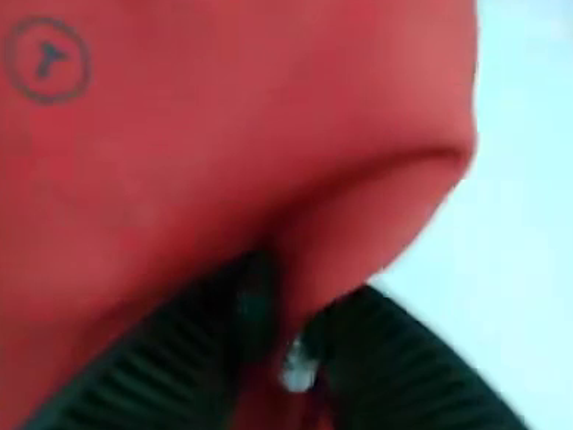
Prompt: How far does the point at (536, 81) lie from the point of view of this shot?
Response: Maybe 0.117 m.

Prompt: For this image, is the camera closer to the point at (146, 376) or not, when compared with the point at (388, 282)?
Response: yes

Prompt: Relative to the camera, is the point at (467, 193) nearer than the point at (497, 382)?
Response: yes

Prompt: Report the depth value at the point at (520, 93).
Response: 0.118 m, roughly.

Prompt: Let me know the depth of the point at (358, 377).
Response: Estimated at 0.100 m.

